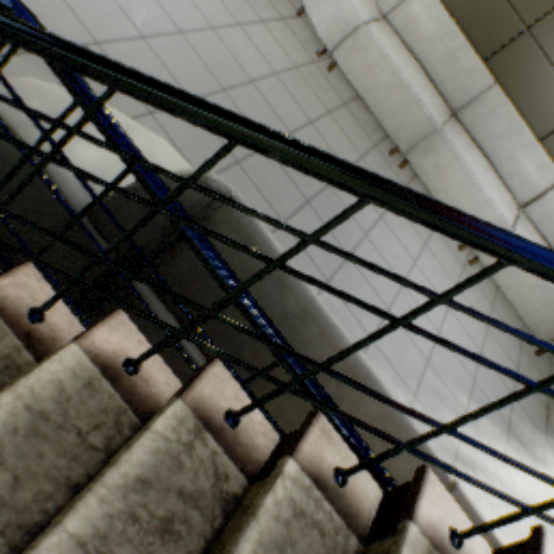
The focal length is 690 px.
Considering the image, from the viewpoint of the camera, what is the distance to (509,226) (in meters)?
6.69

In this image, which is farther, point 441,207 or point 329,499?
point 329,499

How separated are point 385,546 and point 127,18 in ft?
12.5

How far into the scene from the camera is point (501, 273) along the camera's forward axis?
6.87 m

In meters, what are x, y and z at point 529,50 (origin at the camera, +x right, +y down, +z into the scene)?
(2.52, -2.25, 6.83)

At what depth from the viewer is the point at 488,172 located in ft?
22.4

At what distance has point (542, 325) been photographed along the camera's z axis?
6910mm

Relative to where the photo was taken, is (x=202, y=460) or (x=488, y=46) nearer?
(x=202, y=460)

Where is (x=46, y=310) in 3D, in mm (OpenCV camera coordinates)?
(-681, 101, 2048)

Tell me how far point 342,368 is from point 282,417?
320 mm

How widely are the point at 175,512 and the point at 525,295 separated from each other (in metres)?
5.91

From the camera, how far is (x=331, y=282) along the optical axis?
4685mm

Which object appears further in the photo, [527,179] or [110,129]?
[527,179]

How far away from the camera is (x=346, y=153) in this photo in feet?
20.0

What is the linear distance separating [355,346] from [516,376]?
383mm

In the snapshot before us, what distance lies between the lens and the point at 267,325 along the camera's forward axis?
6.97 feet

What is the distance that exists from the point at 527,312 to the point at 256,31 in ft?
12.5

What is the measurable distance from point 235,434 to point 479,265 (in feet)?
19.2

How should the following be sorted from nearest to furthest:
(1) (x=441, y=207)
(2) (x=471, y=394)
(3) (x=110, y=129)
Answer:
(1) (x=441, y=207), (3) (x=110, y=129), (2) (x=471, y=394)

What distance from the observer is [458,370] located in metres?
5.49

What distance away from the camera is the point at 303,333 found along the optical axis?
7.26 ft

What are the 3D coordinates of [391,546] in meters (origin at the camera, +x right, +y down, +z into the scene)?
(0.28, 0.65, 1.65)

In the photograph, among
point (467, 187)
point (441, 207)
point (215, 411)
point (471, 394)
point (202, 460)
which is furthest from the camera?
point (467, 187)
